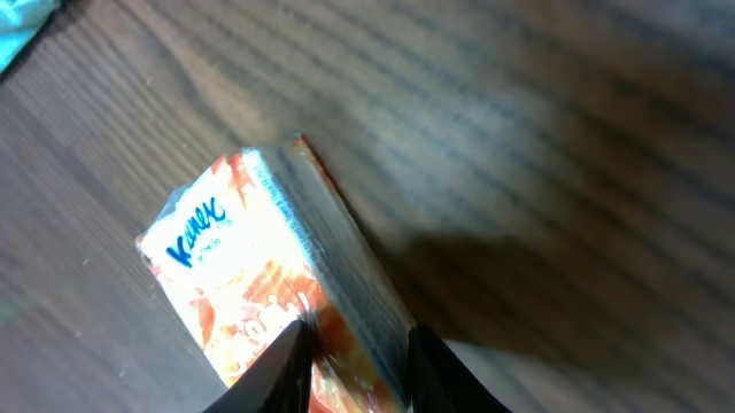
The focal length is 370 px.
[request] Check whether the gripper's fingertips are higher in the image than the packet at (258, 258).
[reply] No.
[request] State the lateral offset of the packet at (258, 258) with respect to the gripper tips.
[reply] 2.5 cm left, more or less.
